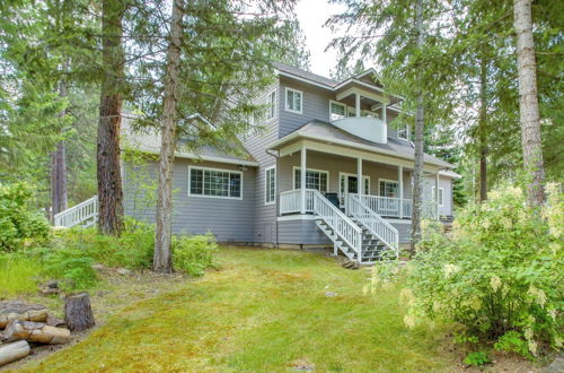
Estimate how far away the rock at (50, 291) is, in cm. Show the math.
Opposite edges: (40, 291), (61, 291)
Real size ≈ 26.8 cm
Size in pixels = 61 - 40 = 21 px
Focal length ≈ 340 px
Distance = focal length · real size / size in pixels = 340 · 26.8 / 21 = 433.9 cm
